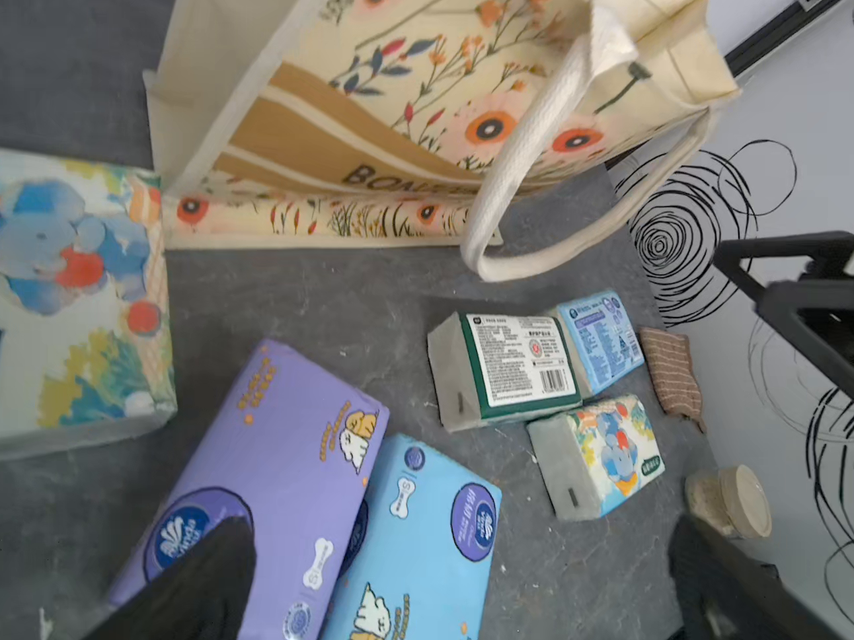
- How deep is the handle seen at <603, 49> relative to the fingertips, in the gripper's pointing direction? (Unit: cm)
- Roughly 16.0cm ahead of the tips.
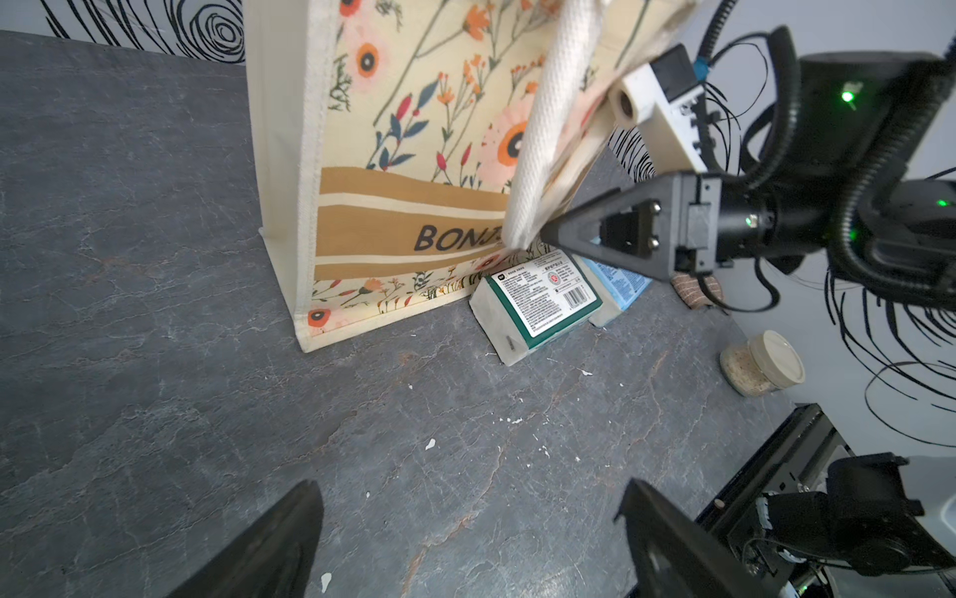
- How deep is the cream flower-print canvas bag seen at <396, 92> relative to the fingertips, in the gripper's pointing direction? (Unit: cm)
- Roughly 11.9cm ahead of the tips.
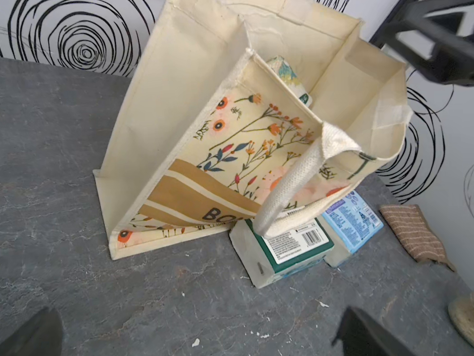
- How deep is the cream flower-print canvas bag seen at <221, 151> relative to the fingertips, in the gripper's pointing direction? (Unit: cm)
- Roughly 21.8cm ahead of the tips.
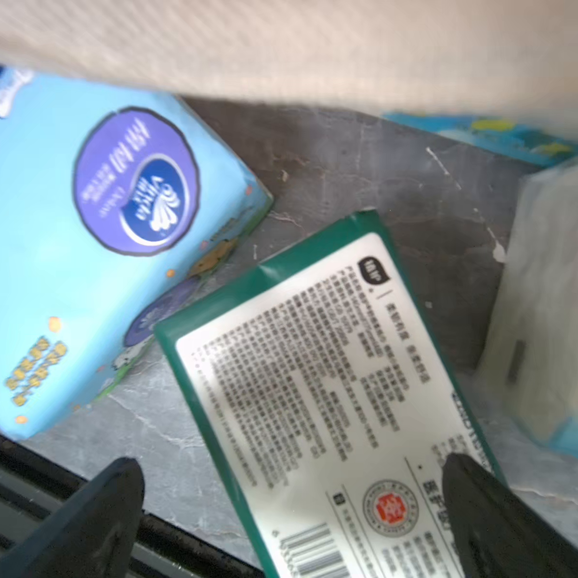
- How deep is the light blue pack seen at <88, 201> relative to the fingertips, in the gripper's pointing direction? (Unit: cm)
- Roughly 5.2cm ahead of the tips.
